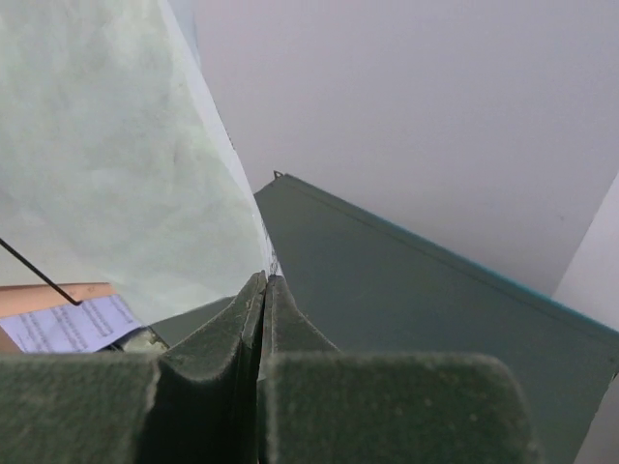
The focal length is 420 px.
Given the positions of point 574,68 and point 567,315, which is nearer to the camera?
point 567,315

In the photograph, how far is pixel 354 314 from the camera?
0.432 meters

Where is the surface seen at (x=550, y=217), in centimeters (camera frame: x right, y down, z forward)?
(32.7, -1.9, 58.9)

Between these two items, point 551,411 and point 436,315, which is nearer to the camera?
point 551,411

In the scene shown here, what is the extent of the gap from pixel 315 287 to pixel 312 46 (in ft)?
1.028

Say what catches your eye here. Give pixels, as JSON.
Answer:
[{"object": "white page", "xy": [59, 145]}]

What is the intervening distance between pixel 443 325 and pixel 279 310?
35.1 cm

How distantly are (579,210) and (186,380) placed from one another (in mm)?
642

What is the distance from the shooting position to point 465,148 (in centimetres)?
57.0

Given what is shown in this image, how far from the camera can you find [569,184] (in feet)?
1.808

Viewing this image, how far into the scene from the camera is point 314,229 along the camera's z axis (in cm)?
53.2

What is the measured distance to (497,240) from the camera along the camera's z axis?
64.2 centimetres

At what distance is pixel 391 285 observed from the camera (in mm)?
459

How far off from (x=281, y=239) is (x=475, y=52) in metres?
0.312

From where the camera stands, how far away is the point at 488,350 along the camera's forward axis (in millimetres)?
396

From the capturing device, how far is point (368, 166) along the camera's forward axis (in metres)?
0.638

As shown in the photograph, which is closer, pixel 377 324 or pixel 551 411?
pixel 551 411

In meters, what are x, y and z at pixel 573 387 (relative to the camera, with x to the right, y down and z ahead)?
(0.222, 0.131, 0.367)
